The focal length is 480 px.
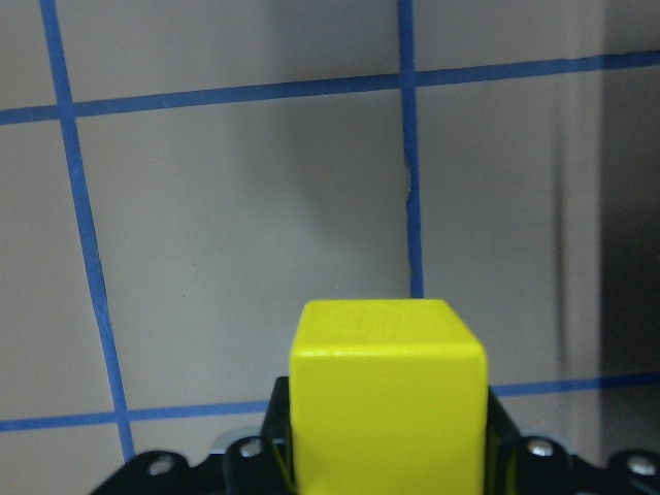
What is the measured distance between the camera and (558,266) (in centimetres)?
36.5

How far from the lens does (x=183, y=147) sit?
0.349 metres

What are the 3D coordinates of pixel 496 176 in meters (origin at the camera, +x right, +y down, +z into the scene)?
(0.115, -0.051, 0.352)

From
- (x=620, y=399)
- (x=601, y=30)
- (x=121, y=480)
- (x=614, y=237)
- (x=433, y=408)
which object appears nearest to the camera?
(x=121, y=480)

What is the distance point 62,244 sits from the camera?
36.5cm

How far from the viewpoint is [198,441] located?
1.312ft

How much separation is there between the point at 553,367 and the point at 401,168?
199 mm

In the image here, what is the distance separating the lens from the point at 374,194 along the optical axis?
14.03 inches

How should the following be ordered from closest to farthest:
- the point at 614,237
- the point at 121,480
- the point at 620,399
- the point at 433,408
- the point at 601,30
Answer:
the point at 121,480 → the point at 433,408 → the point at 601,30 → the point at 614,237 → the point at 620,399

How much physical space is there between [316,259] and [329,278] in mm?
18

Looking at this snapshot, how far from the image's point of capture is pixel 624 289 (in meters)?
0.368

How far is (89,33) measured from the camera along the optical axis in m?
0.332

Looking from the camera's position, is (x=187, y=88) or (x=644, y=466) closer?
(x=644, y=466)

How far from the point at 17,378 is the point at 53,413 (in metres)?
0.040

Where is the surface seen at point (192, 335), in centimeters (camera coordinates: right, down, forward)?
(-11.5, 7.0, 38.0)

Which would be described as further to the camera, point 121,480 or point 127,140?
point 127,140

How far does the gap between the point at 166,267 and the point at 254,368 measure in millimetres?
105

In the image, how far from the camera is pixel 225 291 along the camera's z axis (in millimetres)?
372

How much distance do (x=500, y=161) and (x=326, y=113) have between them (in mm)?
131

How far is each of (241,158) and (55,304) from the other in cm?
18.8

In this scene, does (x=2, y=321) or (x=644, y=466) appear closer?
(x=644, y=466)

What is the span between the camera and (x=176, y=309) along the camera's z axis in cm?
37.6

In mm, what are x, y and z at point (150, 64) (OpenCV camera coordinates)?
(-132, -128, 337)
